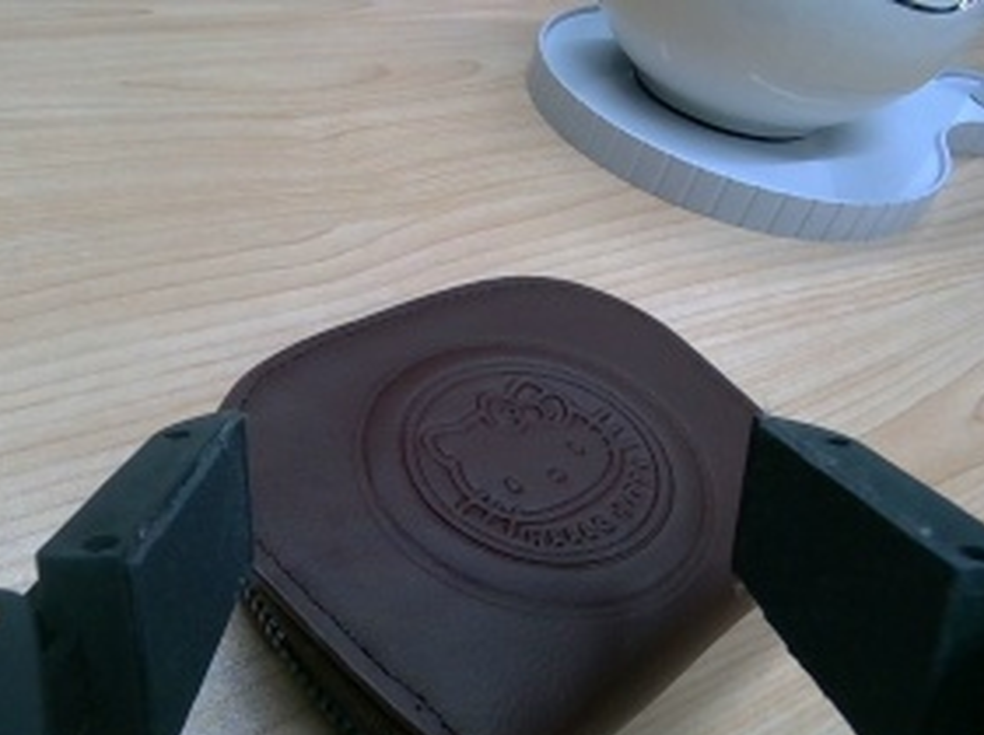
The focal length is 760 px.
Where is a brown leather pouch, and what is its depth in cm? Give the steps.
Pixel: (499, 435)
Endpoints: (386, 314), (629, 719)
Size in pixels = √((629 - 386)² + (719 - 314)²) = 472 px
Physical size ≈ 8.8 cm
Distance = focal length · physical size / size in pixels = 760 · 8.8 / 472 = 14.2 cm
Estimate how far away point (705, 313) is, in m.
0.224
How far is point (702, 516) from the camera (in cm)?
13.5
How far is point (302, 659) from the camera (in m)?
0.112
